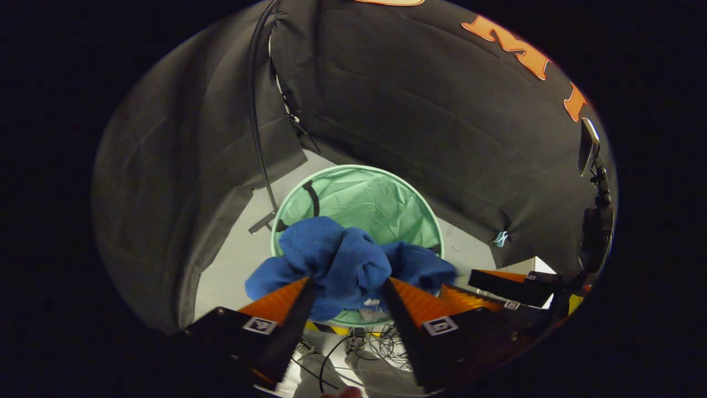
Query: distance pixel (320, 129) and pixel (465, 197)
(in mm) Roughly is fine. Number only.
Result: 862
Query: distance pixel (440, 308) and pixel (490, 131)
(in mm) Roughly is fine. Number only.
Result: 711
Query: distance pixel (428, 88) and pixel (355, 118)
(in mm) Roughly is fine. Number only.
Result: 352
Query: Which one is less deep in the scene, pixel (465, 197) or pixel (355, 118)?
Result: pixel (355, 118)
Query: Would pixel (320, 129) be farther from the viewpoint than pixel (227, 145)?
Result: Yes
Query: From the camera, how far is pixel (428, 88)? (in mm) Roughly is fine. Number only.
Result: 452
